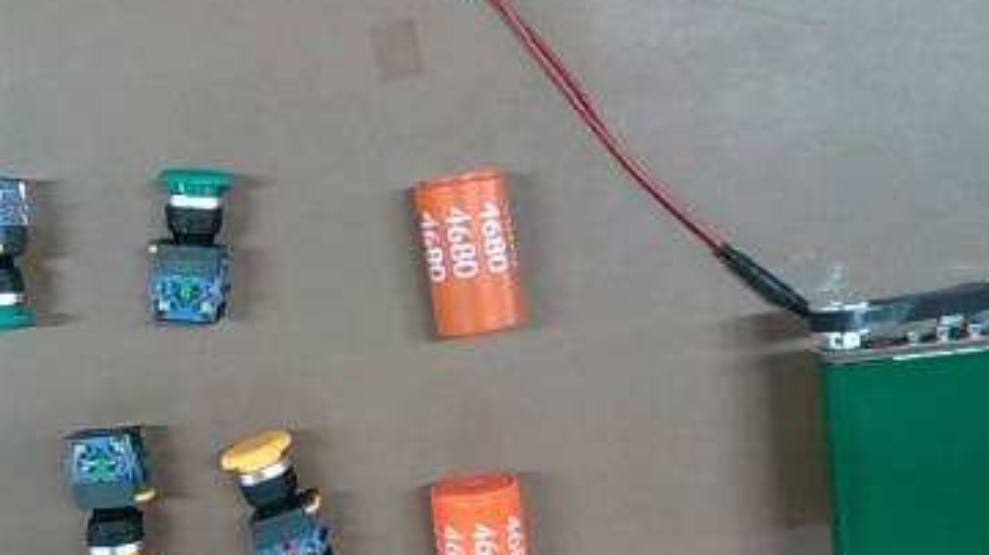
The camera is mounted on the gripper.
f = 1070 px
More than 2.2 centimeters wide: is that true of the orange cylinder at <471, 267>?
yes
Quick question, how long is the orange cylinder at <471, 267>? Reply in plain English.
Roughly 7.9 centimeters at its longest.
